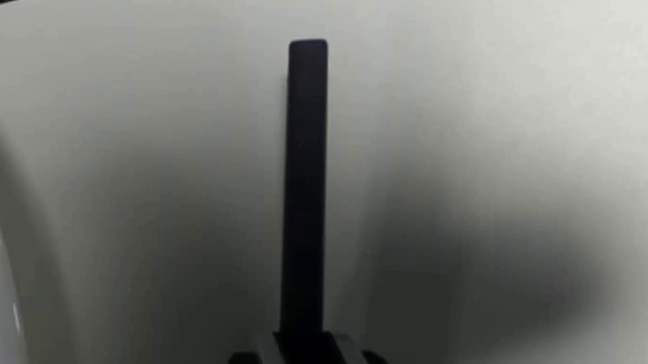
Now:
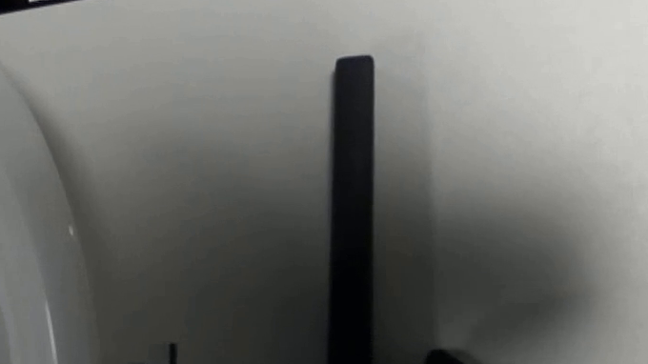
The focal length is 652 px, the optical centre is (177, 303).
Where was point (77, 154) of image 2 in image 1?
[12, 152]
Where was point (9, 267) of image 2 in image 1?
out of view
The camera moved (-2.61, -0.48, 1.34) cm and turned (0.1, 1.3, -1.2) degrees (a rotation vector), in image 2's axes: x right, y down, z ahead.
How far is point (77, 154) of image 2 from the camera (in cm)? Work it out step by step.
Same point in image 1: (12, 152)
Lens distortion: small
Corrected for the turn = (12, 152) rotated by (-0.1, -1.3, 1.2) degrees = (-1, 149)
Parallax in x = -1 − 77 = -78 px
Pixels from centre = -1 − 177 = -178 px
Depth = (focal length × move right − pixels from centre × move ahead) ÷ parallax = (652 × (-2.61) − (-178) × 1.34) ÷ (-78) = (-1701.72 − (-238.52)) ÷ (-78) = -1463.2 ÷ (-78) = 18.8 cm
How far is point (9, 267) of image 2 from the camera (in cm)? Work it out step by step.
Same point in image 1: out of view, so can't triangulate
Estimated depth ≈ 19.0 cm
